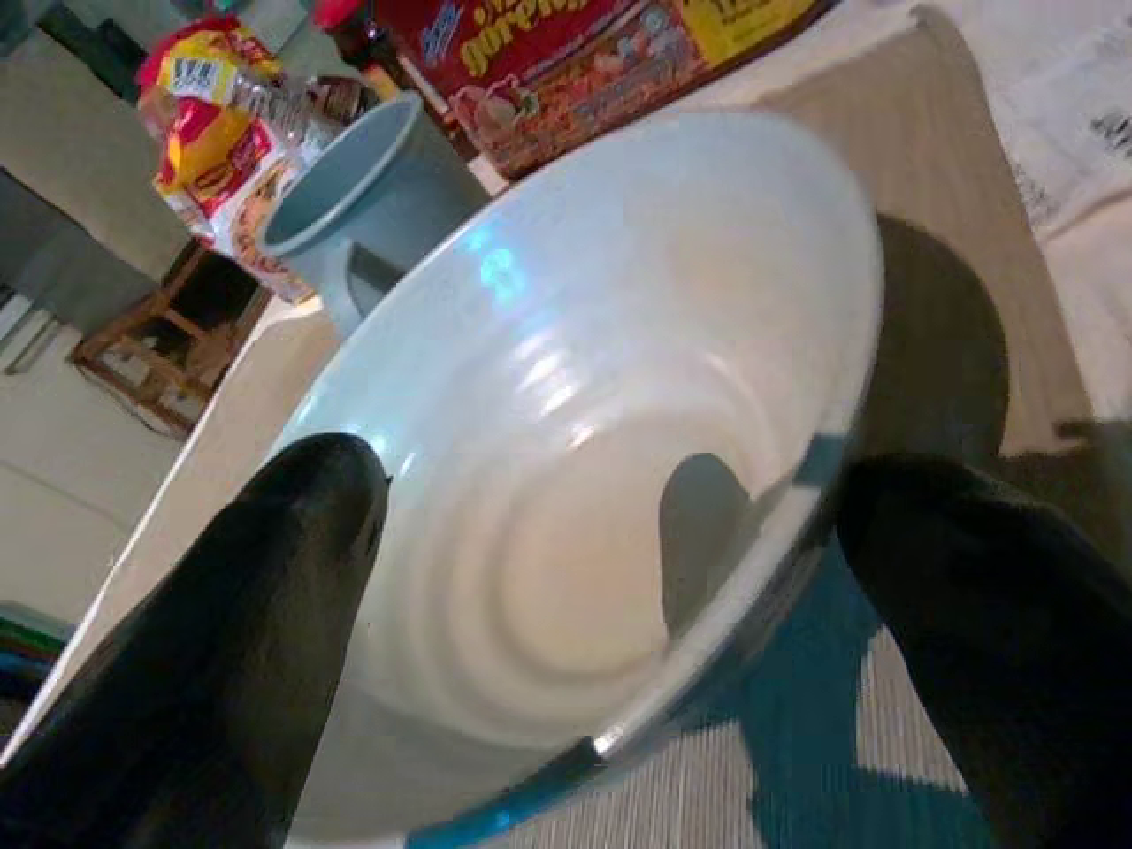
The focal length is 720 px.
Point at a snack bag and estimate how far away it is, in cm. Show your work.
Position in the image: (225, 167)
Edges: (155, 178), (297, 152)
Span in the image = √((297 - 155)² + (178 - 152)²) = 144 px
True span ≈ 8.0 cm
Distance = focal length × true span / span in the image = 720 × 8.0 / 144 = 40.0 cm
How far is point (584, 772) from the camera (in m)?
0.074
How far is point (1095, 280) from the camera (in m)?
0.138
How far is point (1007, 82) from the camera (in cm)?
19.3
